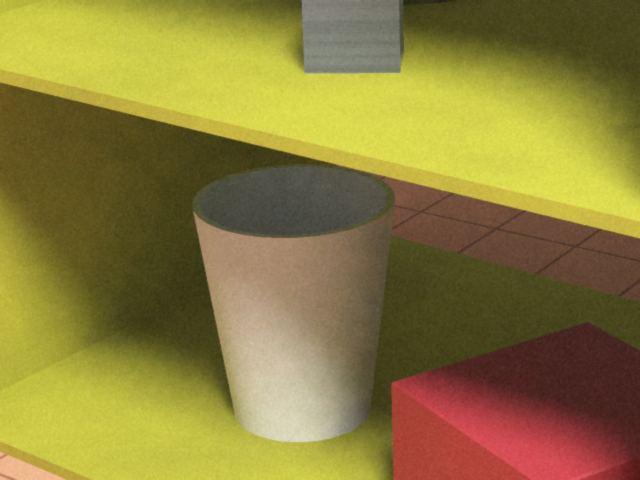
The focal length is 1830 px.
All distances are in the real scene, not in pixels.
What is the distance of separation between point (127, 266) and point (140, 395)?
0.076 meters

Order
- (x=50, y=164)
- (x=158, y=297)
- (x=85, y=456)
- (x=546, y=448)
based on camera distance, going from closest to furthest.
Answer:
1. (x=546, y=448)
2. (x=85, y=456)
3. (x=50, y=164)
4. (x=158, y=297)

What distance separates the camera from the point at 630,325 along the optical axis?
2.660 ft

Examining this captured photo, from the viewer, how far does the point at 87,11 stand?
0.726 m

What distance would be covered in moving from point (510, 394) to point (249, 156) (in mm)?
266

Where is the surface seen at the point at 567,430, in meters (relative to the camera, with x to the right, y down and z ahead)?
(0.083, 0.064, 0.615)

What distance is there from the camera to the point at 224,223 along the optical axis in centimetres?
73.7

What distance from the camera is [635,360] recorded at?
662 millimetres

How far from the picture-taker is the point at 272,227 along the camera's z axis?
75.1cm

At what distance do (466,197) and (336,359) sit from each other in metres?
0.286

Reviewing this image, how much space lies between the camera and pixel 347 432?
2.390 ft

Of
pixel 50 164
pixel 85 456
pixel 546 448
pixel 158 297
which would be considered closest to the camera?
pixel 546 448

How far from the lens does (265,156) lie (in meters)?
0.878

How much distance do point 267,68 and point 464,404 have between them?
137 mm

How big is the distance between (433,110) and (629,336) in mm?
241

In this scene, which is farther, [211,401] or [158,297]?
[158,297]

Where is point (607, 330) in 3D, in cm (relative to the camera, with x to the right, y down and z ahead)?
(12.7, 4.0, 80.7)

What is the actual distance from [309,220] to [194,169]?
0.105 meters

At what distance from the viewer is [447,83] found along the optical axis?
62.4 cm

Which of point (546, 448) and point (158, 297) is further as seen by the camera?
point (158, 297)

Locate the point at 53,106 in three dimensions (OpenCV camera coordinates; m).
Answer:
(-0.111, -0.055, 0.761)

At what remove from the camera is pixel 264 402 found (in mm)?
717
